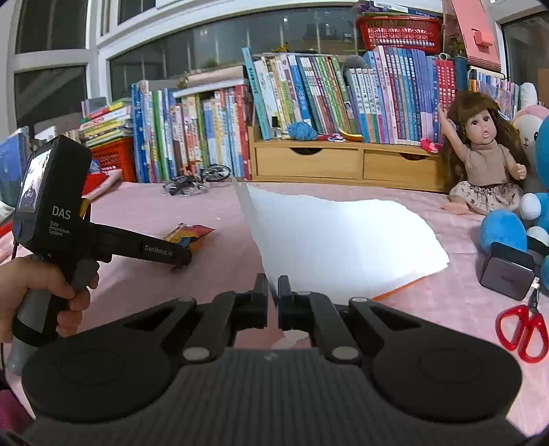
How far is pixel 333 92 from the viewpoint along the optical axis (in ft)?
1.800

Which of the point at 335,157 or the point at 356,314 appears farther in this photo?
the point at 335,157

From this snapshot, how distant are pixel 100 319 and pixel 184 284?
0.104 m

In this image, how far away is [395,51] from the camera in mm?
437

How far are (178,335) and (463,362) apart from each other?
0.080 meters

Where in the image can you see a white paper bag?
(343, 237)

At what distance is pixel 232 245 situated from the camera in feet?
1.093

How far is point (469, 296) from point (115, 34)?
128.1 cm

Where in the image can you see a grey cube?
(508, 274)

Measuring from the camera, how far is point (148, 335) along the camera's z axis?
0.060 meters

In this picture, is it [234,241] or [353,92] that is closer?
[234,241]

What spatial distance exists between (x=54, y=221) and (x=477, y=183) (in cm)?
60.3

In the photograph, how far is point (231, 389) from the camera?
0.044 m

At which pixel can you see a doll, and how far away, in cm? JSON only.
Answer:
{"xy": [487, 158], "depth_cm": 34.0}

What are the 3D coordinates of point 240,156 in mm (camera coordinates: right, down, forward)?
(-78, -158, 619)

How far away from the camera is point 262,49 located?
2.421ft

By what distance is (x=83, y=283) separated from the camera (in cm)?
16.6

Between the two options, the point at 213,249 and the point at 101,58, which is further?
the point at 101,58

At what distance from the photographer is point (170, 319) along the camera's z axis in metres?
0.072

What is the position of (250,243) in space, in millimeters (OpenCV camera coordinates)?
(-28, 31, 336)
